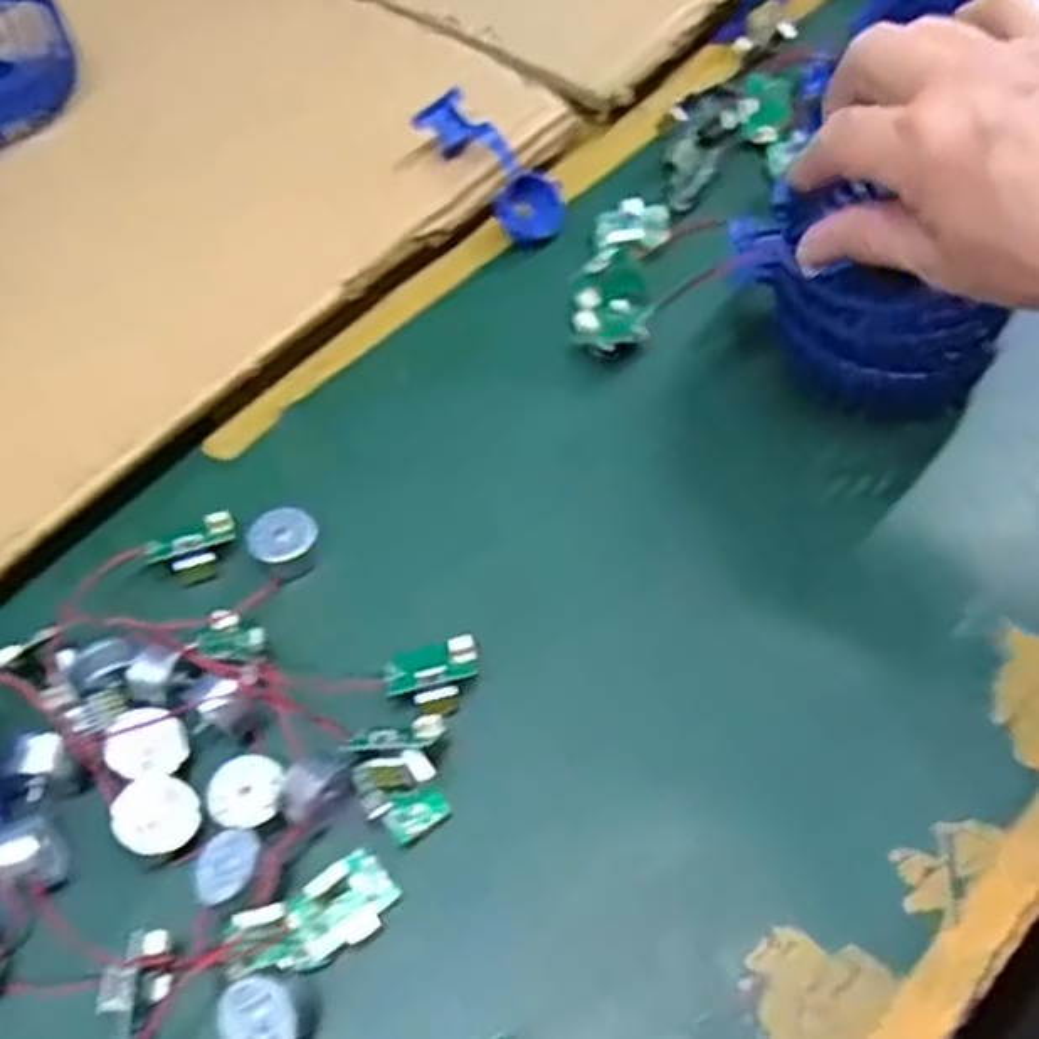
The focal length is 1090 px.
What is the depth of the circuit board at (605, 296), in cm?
43.9
